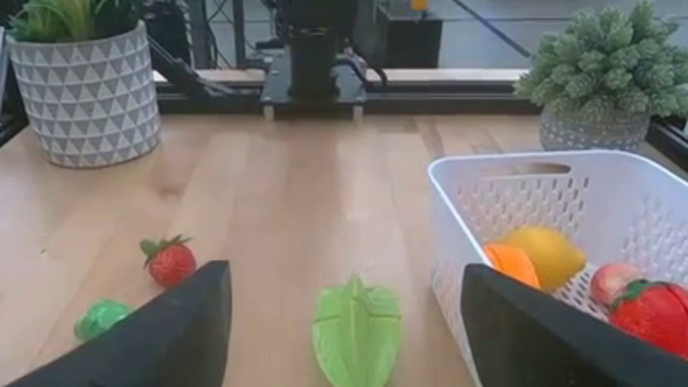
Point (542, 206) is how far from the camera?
Point (542, 206) lies at roughly 0.378 m from the camera.
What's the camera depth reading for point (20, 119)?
Looking through the camera, point (20, 119) is about 0.609 m away.
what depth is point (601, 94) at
Point (601, 94) lies at roughly 0.487 m from the camera.
